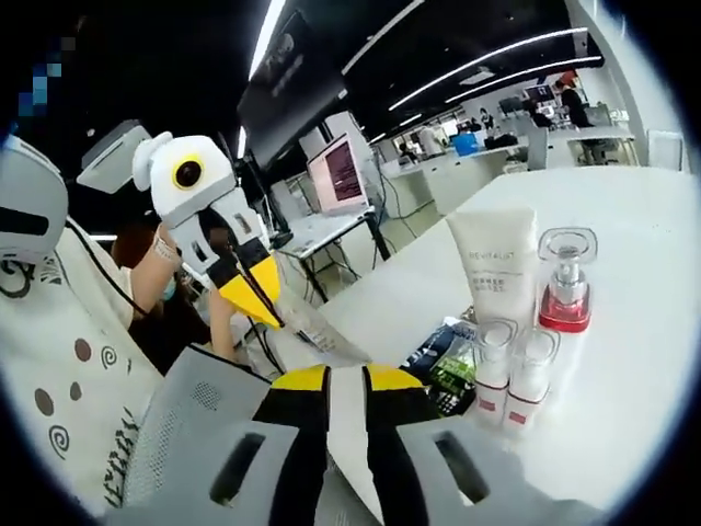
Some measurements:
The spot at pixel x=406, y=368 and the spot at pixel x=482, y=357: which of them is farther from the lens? The spot at pixel x=406, y=368 lies farther out.
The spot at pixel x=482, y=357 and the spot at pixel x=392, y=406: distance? Roughly 85 mm in a straight line.
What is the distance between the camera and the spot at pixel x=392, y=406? 70 mm or so.
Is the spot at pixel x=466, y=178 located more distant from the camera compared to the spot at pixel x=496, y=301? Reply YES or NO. YES
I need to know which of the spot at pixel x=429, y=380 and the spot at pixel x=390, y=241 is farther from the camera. the spot at pixel x=390, y=241
